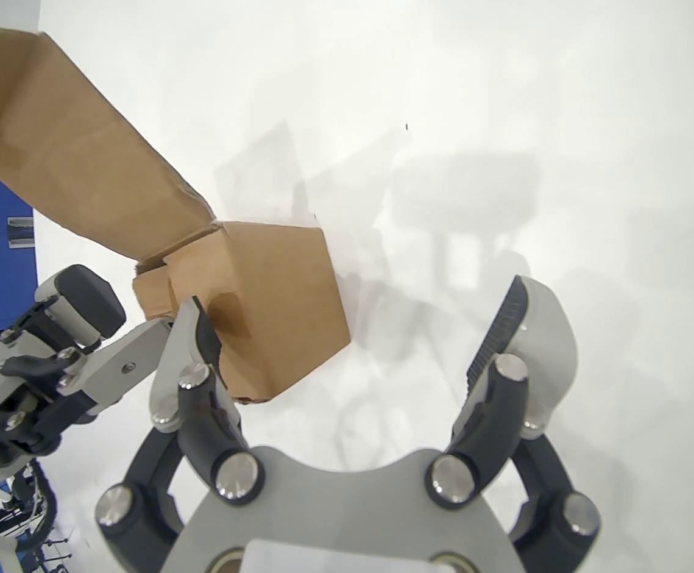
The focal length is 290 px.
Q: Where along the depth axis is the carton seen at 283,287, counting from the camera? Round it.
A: 15 cm
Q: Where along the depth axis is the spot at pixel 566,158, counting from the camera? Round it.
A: 13 cm
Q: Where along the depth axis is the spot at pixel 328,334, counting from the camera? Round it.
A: 17 cm
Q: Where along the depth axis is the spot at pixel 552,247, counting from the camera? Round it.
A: 14 cm
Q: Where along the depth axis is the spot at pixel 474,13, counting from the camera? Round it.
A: 13 cm
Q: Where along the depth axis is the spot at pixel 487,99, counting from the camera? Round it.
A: 14 cm
